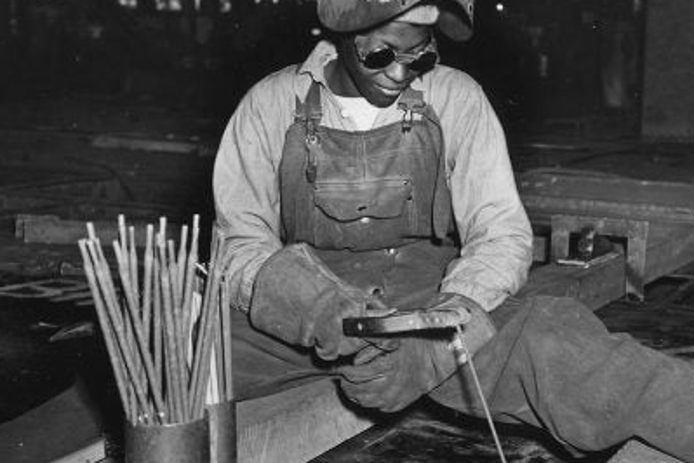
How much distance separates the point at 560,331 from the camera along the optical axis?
2640 mm

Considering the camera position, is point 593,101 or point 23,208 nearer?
point 23,208

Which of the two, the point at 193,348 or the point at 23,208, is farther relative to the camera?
the point at 23,208

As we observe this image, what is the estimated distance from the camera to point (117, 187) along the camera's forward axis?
8666 mm

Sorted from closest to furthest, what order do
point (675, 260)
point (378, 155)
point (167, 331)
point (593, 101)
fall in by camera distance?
point (167, 331) → point (378, 155) → point (675, 260) → point (593, 101)

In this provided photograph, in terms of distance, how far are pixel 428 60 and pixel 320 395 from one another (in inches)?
38.2

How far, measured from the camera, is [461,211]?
10.1 ft

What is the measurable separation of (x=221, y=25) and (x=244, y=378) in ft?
58.5

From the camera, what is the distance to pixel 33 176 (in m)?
9.70

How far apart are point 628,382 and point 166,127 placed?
38.1 ft

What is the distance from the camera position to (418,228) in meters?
3.08

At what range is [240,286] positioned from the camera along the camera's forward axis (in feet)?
9.23

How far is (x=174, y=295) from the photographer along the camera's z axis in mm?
1950

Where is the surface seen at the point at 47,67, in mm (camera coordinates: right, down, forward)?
(-5523, -3039, 21325)

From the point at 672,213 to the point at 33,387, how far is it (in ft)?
12.7

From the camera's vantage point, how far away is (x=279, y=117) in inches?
118

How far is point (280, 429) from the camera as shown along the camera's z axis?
9.75 ft

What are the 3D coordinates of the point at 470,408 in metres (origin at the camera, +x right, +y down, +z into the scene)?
(0.31, 0.44, 2.80)

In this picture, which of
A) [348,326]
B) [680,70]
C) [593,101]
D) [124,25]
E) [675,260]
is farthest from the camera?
[124,25]

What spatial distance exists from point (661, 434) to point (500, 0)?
14.9m

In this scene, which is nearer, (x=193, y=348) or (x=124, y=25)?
(x=193, y=348)

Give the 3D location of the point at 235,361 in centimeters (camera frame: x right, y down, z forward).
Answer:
(-27, 32, 282)

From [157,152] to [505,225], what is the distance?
8.40m
